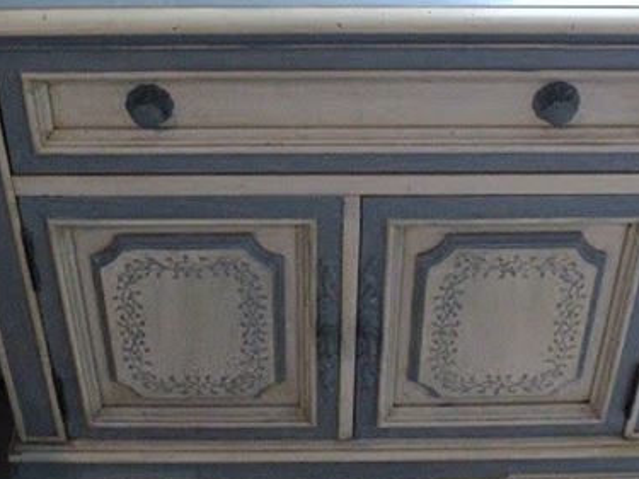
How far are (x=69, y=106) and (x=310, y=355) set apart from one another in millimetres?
339

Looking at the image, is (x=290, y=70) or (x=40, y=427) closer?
(x=290, y=70)

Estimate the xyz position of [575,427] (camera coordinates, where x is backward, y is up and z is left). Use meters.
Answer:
(-1.12, -0.19, -0.26)

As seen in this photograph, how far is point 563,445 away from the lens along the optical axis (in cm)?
113

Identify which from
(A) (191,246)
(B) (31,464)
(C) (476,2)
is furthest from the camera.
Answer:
(B) (31,464)

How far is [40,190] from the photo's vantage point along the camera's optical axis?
92 cm

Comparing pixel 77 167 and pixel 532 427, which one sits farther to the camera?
pixel 532 427

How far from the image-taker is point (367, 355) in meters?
1.05

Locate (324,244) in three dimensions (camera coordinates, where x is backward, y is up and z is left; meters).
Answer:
(-0.96, 0.00, 0.00)

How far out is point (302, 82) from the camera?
2.83ft

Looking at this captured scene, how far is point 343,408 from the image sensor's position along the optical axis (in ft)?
3.60

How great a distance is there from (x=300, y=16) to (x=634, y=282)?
1.34ft

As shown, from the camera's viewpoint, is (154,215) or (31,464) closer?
(154,215)

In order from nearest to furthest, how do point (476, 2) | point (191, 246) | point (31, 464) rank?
point (476, 2)
point (191, 246)
point (31, 464)

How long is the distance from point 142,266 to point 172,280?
0.10 ft

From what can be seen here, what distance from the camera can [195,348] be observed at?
1049 millimetres

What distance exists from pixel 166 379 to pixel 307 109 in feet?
1.12

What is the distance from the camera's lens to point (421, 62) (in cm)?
84

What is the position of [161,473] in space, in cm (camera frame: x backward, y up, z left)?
(-115, -24, 16)

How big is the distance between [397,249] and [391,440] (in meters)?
0.25

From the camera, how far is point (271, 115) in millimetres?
882

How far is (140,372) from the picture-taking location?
1.07m

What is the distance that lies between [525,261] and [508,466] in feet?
0.88
